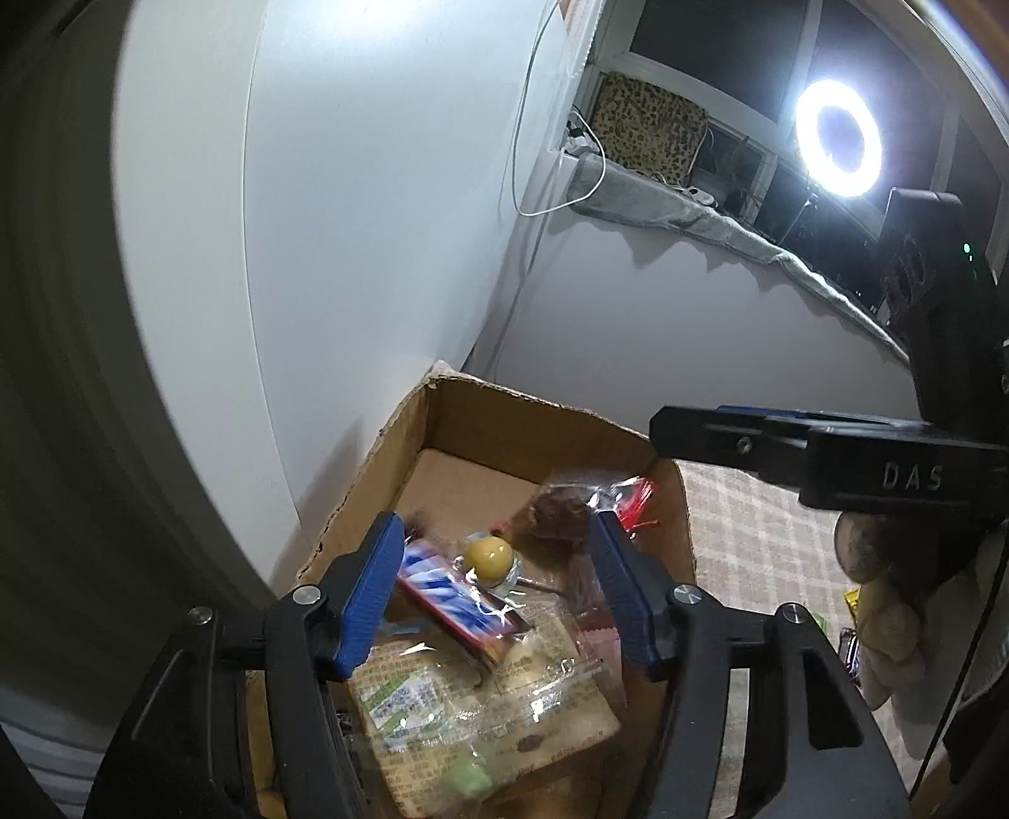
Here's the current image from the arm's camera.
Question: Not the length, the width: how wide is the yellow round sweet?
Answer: About 24 mm.

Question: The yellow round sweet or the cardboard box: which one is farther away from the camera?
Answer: That would be the cardboard box.

